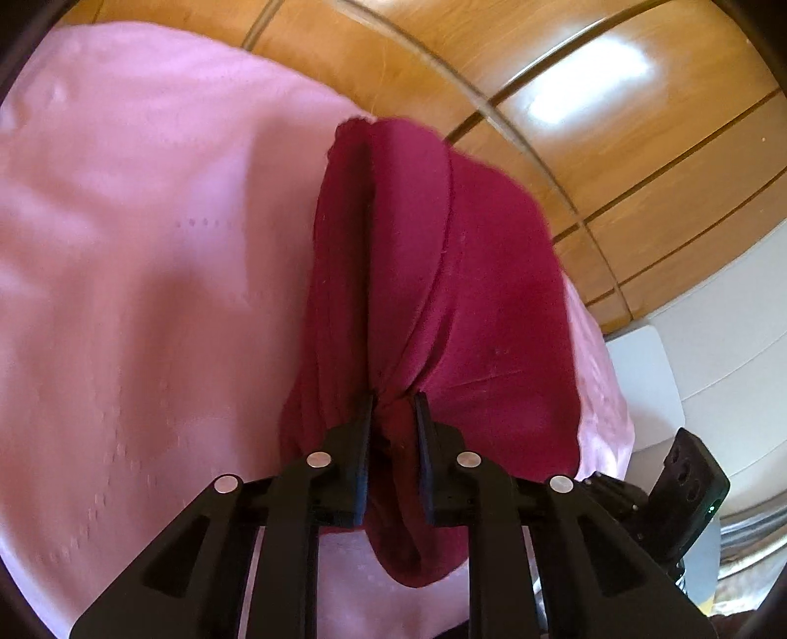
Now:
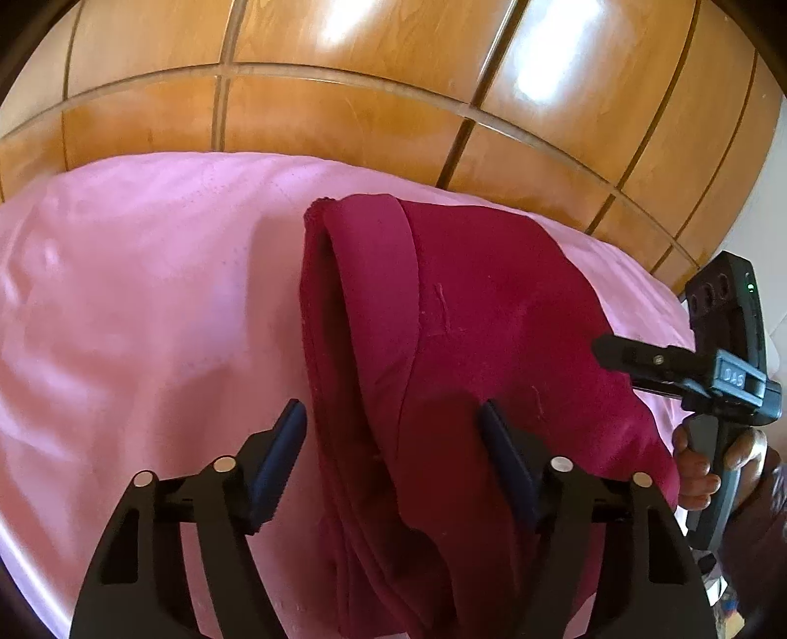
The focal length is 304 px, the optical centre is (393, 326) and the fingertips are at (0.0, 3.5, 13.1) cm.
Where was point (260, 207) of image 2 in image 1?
[279, 111]
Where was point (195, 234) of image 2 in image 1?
[213, 113]
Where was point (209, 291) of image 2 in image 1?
[220, 166]
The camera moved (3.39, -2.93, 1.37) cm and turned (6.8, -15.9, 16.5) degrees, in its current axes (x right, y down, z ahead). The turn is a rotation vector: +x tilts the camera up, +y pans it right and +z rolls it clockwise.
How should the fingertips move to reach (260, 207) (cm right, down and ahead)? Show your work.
Match in image 1: (279, 111)
Lens distortion: too large to triangulate
Depth: about 24.3 cm
Right of the camera: about -12.1 cm
Down from the camera: about -10.9 cm
From the fingertips = (right, down, depth) - fingertips = (-12.1, -10.9, 24.3) - (0.0, 3.5, 13.1) = (-12.1, -14.4, 11.2) cm
Between the fingers? no
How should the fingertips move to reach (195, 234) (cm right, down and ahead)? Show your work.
Match in image 1: (213, 113)
Lens distortion: too large to triangulate
Depth: about 19.9 cm
Right of the camera: about -16.0 cm
Down from the camera: about -7.5 cm
From the fingertips = (right, down, depth) - fingertips = (-16.0, -7.5, 19.9) - (0.0, 3.5, 13.1) = (-16.0, -11.0, 6.8) cm
Between the fingers? no
